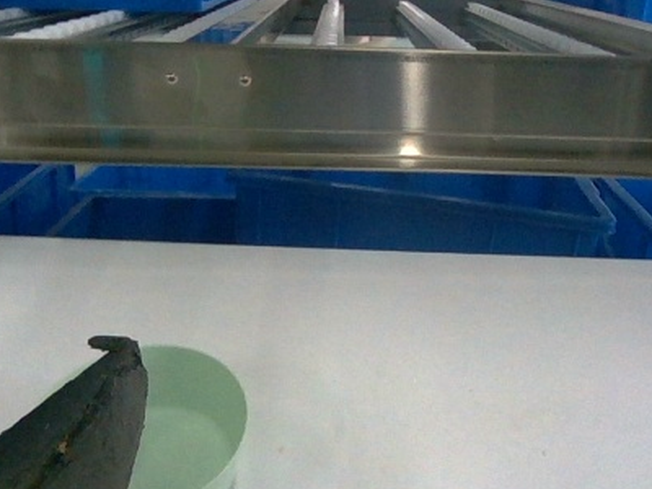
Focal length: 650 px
point-to-point distance the surface at (105,212)–the bowl near (183,437) (meters):
0.989
camera-to-bowl near (183,437) distance (meters):
0.412
distance between the surface at (215,450) and the surface at (56,468) (meters):
0.344
farther from camera (the surface at (533,408) vs the surface at (105,212)):
surface at (105,212)
far object the surface at (215,450) vs the surface at (501,245):
surface at (501,245)
the surface at (7,209)–the surface at (243,403) distance (meters):
1.077
the surface at (533,408) ↔ the surface at (501,245) distance (meters):
0.395
